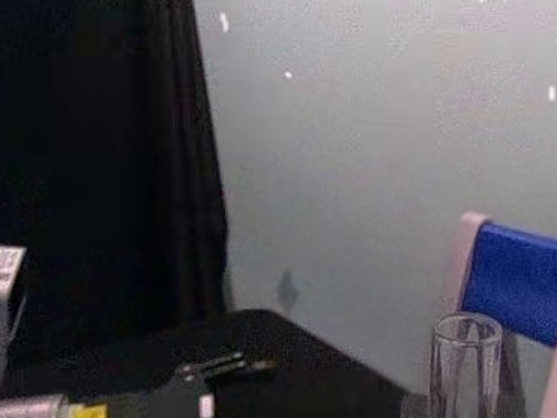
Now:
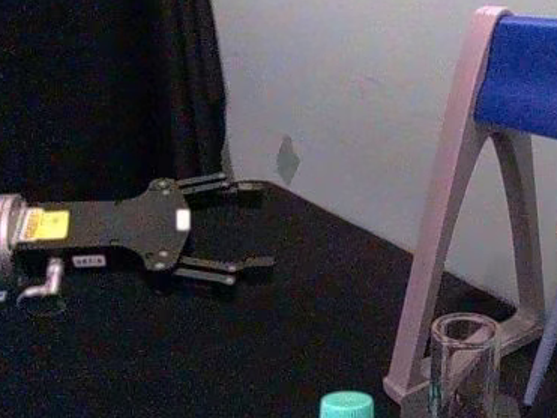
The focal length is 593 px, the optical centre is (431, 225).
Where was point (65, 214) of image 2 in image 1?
[103, 409]
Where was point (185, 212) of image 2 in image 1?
[208, 399]
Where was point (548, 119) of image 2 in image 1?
[528, 318]
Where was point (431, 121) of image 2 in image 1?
[424, 273]
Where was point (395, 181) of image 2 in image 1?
[391, 322]
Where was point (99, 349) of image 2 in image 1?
out of view
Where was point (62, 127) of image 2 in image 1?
[74, 264]
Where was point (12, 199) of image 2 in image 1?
[59, 398]
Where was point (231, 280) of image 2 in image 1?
out of view
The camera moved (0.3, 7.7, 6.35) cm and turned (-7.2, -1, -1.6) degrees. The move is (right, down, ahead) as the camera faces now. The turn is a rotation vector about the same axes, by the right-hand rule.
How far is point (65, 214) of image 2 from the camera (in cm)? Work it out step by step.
In image 1: (103, 409)
Lens distortion: small
Corrected for the turn = (103, 409) rotated by (7.2, 1, 1.6) degrees = (122, 320)
Parallax in y = 320 - 214 = 106 px
Pixels from centre = 320 - 225 = 95 px
Depth = (focal length * move down - pixels from centre * move ahead) / parallax = (593 * 7.7 - 95 * 6.35) / 106 = (4566.1 - 603.25) / 106 = 3962.85 / 106 = 37.4 cm
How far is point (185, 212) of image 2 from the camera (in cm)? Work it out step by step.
In image 1: (208, 399)
Lens distortion: small
Corrected for the turn = (208, 399) rotated by (7.2, 1, 1.6) degrees = (222, 314)
Parallax in y = 314 - 212 = 102 px
Pixels from centre = 314 - 225 = 89 px
Depth = (focal length * move down - pixels from centre * move ahead) / parallax = (593 * 7.7 - 89 * 6.35) / 102 = (4566.1 - 565.15) / 102 = 4000.95 / 102 = 39.2 cm
